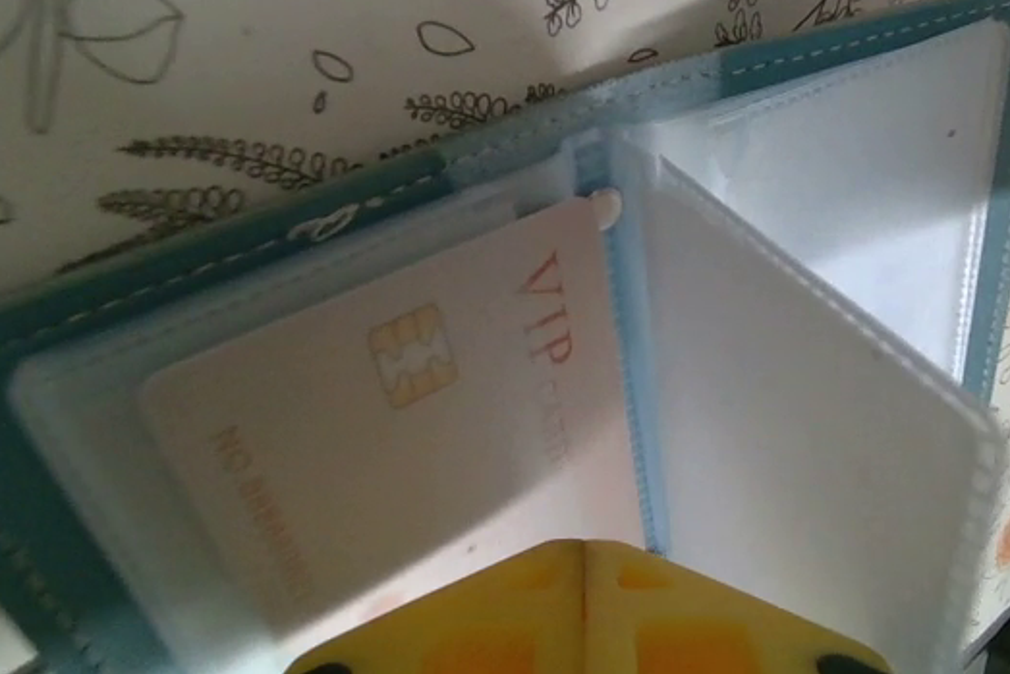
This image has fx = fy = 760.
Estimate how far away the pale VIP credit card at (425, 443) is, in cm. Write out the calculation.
Real size ≈ 5.8 cm
Opposite edges: (207, 531), (618, 366)
Size in pixels = √((618 − 207)² + (531 − 366)²) = 443 px
Depth = focal length × real size ÷ size in pixels = 760 × 5.8 ÷ 443 = 10.0 cm
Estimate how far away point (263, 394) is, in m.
0.08
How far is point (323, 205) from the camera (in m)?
0.08
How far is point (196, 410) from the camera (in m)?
0.08
